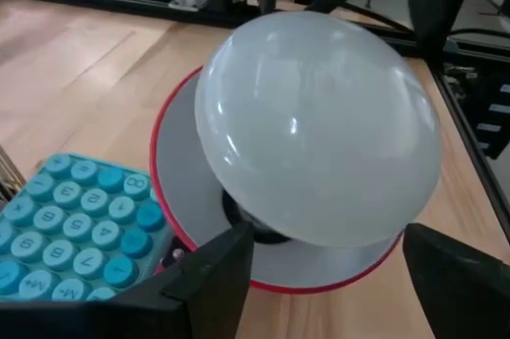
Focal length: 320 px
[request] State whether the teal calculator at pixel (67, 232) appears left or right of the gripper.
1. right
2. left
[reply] 2
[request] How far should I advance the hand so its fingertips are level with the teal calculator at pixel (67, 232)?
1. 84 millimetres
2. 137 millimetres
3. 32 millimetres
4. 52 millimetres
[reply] 1
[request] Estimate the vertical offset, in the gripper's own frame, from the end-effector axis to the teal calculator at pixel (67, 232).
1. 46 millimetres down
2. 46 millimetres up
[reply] 1
